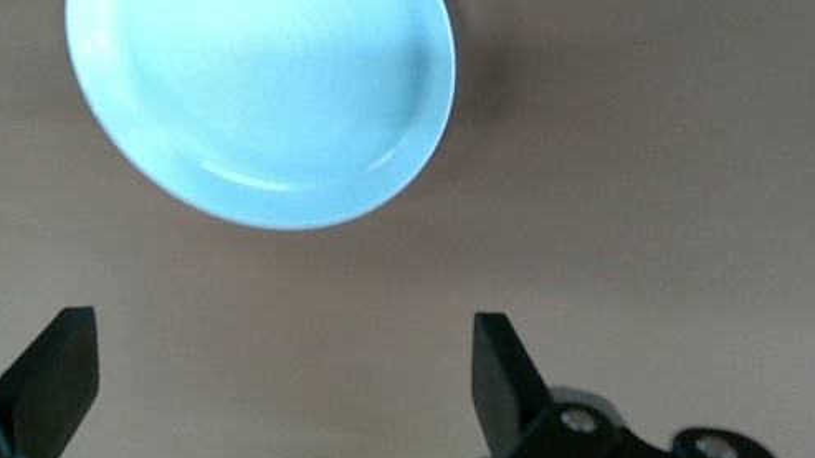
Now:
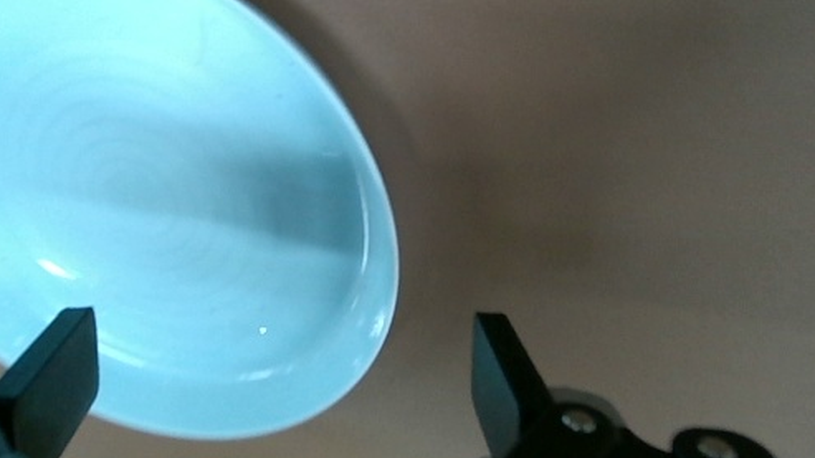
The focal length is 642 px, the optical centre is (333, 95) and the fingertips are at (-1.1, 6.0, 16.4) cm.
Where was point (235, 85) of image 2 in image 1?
out of view
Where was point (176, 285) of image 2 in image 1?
[290, 115]
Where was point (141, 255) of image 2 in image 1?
[264, 93]
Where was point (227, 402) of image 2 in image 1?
[330, 199]
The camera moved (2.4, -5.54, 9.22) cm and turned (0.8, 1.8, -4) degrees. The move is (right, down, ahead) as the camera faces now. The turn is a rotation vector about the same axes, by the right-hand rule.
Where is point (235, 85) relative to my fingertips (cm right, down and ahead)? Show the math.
Match in image 1: out of view, so can't triangulate
Depth ≈ 18.6 cm
Right of the camera = (x - centre x) · depth / focal length = (235 - 333) · 18.6 / 642 = -2.8 cm
Down from the camera = (y - centre y) · depth / focal length = (85 - 95) · 18.6 / 642 = -0.3 cm
Offset = (right, down, depth) - fingertips = (-2.8, -0.3, 18.6) - (-1.1, 6.0, 16.4) = (-1.7, -6.3, 2.2) cm
Would the fingertips close on that exact spot? no
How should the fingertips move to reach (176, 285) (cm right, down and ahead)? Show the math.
Match in image 1: (290, 115)
Lens distortion: small
Corrected for the turn = (290, 115) rotated by (-0.8, -1.8, 4) degrees = (268, 120)
Disparity in y = 120 - 285 = -165 px
Pixels from centre = 120 - 95 = 25 px
Depth = (focal length · move down - pixels from centre · move ahead) / disparity = (642 · (-5.54) - 25 · 9.22) / (-165) = (-3556.68 - 230.5) / (-165) = -3787.18 / (-165) = 23.0 cm
Right of the camera = (x - centre x) · depth / focal length = (176 - 333) · 23.0 / 642 = -5.6 cm
Down from the camera = (y - centre y) · depth / focal length = (285 - 95) · 23.0 / 642 = 6.8 cm
Offset = (right, down, depth) - fingertips = (-5.6, 6.8, 23.0) - (-1.1, 6.0, 16.4) = (-4.5, 0.8, 6.6) cm
Would the fingertips close on that exact spot? no
